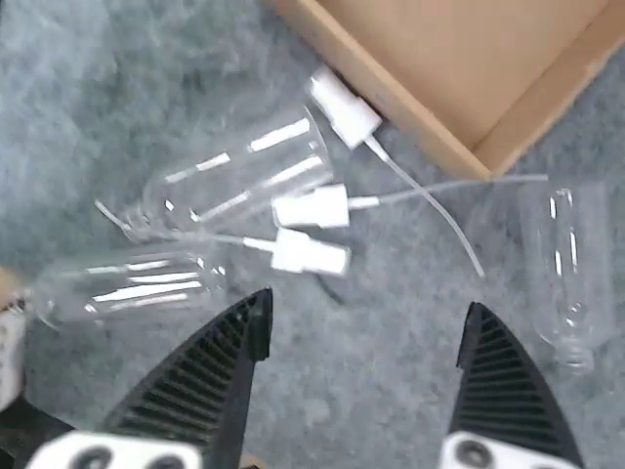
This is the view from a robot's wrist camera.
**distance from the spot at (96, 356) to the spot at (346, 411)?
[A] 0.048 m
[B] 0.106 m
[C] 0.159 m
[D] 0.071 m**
C

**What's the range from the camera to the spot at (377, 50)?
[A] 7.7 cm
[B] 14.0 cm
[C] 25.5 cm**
C

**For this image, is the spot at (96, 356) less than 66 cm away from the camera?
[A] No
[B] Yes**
B

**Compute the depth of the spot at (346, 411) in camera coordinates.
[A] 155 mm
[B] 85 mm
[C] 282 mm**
C

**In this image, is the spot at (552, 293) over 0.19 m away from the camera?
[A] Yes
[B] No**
A

